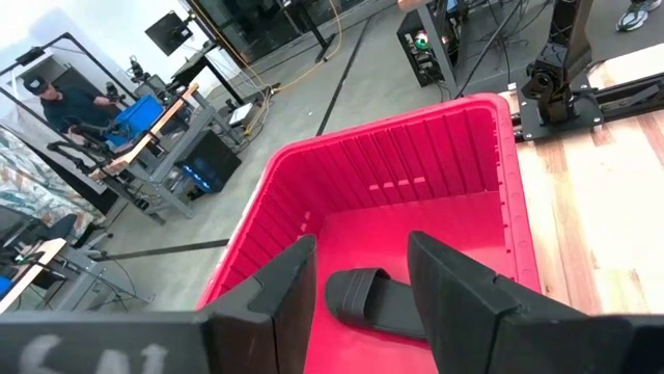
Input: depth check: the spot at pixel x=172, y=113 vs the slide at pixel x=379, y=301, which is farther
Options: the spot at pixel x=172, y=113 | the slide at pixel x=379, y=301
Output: the spot at pixel x=172, y=113
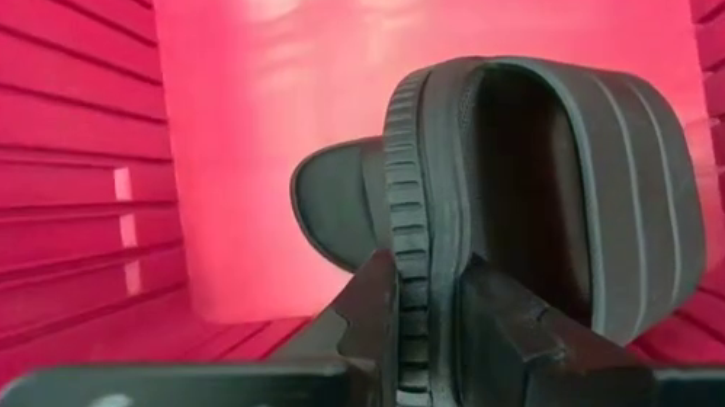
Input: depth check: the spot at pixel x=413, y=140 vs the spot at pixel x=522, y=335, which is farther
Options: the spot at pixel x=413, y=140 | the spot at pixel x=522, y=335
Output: the spot at pixel x=413, y=140
